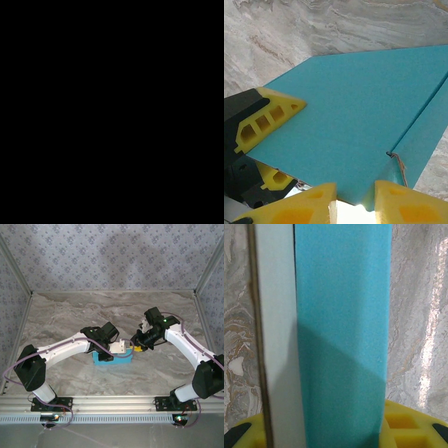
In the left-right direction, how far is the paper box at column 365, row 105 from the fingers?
right by 0.6 centimetres

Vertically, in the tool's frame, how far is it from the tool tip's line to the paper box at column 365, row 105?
up by 0.9 centimetres

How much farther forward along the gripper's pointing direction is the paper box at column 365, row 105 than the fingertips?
about 6.3 centimetres

